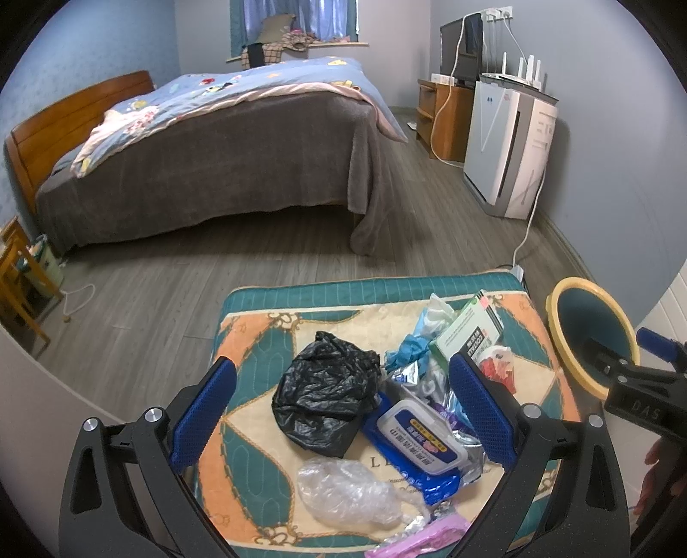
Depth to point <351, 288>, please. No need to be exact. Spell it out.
sixteen inches

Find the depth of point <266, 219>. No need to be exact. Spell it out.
thirty-nine inches

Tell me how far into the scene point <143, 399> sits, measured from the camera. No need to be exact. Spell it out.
nineteen inches

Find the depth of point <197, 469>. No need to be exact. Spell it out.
nine inches

